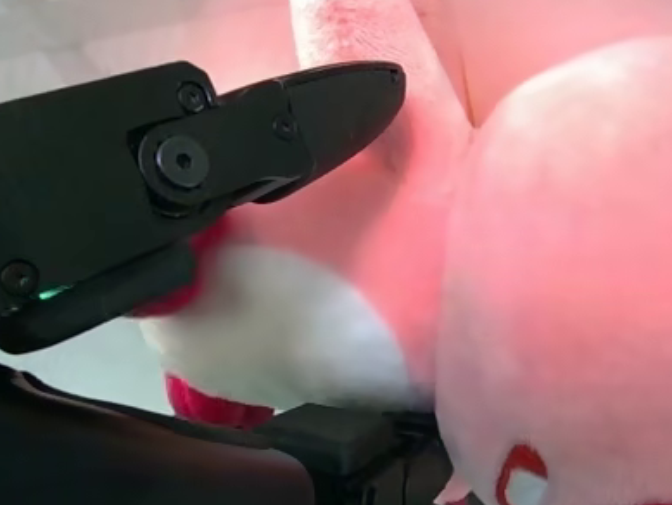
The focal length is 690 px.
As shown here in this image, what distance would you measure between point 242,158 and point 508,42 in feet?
0.268

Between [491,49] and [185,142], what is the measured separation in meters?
0.089

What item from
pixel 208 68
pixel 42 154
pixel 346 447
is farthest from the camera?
pixel 208 68

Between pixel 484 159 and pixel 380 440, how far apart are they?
5.2 centimetres

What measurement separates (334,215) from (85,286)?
2.15 inches

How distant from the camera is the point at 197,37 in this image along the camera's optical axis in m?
0.159

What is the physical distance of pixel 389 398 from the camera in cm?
12.8

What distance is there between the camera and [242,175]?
0.094 metres

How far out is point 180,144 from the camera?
0.284 feet

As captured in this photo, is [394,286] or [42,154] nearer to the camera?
[42,154]

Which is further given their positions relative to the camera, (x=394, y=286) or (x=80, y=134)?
(x=394, y=286)

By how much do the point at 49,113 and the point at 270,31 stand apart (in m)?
0.087

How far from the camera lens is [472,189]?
124mm

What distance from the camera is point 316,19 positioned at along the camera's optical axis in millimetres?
125

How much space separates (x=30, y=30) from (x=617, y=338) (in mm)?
145

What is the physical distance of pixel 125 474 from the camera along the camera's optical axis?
64mm

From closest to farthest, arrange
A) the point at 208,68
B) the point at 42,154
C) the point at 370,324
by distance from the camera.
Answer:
the point at 42,154
the point at 370,324
the point at 208,68

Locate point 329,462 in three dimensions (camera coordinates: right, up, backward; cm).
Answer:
(-0.1, -3.2, -10.1)

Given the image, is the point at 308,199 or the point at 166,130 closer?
the point at 166,130

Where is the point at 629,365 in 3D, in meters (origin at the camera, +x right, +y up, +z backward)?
(0.045, -0.017, -0.104)

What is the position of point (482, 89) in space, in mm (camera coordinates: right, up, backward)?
(34, 38, -161)

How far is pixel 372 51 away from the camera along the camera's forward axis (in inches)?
4.88

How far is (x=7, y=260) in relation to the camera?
73 mm
